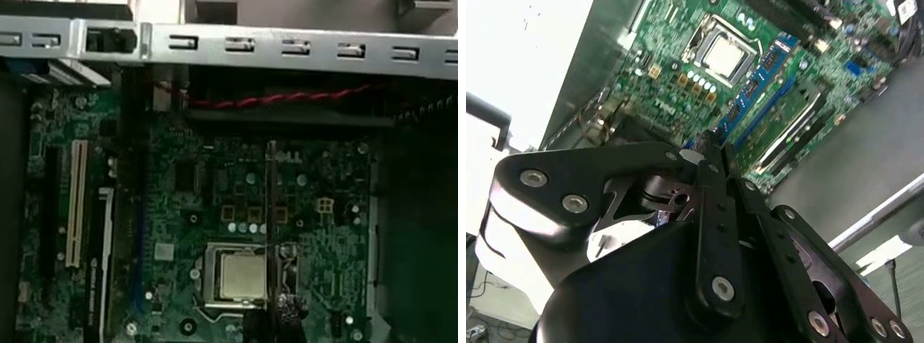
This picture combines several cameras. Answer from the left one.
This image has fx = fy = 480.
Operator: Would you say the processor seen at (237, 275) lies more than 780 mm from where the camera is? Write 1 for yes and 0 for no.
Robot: 0
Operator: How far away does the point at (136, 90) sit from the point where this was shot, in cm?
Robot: 30.0 cm
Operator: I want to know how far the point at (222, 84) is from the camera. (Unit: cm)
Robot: 20.5 cm
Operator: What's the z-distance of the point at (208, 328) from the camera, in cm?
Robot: 34.4 cm
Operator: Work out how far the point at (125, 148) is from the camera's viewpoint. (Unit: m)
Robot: 0.281 m
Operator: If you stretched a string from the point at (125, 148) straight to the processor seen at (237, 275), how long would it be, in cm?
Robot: 12.2 cm
